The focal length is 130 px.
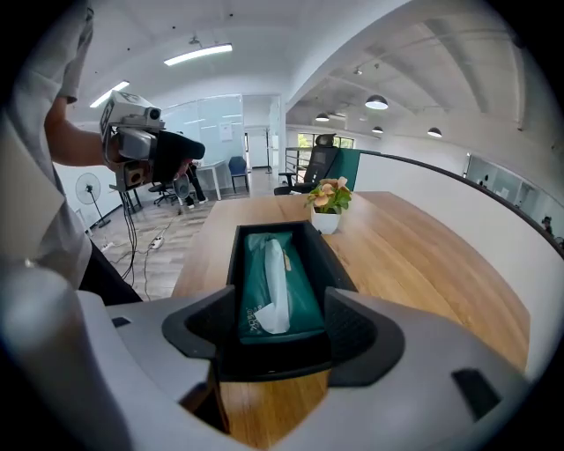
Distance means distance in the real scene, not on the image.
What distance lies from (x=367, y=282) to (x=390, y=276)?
0.067 meters

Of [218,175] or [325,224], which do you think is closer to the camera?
[325,224]

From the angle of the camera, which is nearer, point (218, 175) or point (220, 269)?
point (220, 269)

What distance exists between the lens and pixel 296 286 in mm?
133

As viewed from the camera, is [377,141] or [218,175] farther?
[377,141]

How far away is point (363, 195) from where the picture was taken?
642mm

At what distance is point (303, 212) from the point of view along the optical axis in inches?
18.22

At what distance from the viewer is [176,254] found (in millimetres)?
1306

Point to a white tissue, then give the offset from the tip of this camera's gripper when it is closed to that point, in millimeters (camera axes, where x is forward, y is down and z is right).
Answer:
[274, 283], offset (27, 11, -2)

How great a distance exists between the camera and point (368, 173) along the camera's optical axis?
0.886 meters

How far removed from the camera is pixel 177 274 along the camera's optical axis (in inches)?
42.26

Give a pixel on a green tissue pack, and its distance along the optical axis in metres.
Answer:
(304, 305), 0.118 metres

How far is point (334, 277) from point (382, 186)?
958 mm

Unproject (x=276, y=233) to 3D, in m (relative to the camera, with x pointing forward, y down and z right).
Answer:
(0.222, 0.019, -0.011)

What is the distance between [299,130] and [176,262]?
5.679 meters

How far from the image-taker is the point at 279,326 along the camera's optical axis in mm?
98

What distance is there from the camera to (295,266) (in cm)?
15.9

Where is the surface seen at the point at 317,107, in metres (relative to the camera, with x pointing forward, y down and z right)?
(4.245, -4.613, 1.406)

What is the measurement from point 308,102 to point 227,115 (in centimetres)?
350.0
